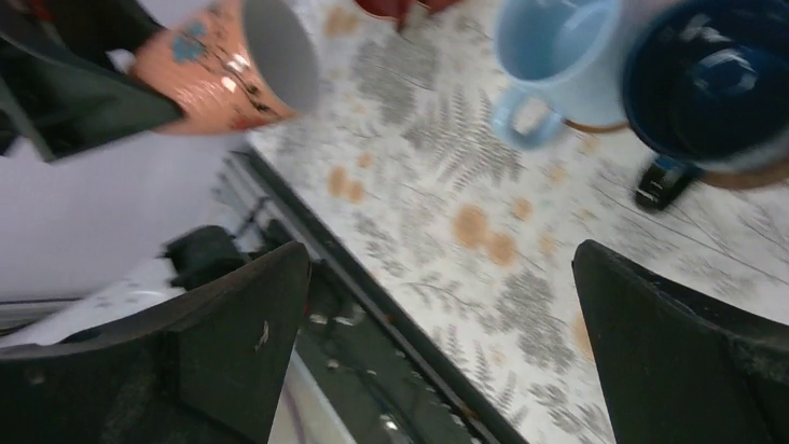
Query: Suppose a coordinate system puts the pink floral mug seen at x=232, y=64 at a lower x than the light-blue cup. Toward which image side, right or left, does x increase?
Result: right
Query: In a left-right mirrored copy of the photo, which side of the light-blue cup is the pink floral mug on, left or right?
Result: right
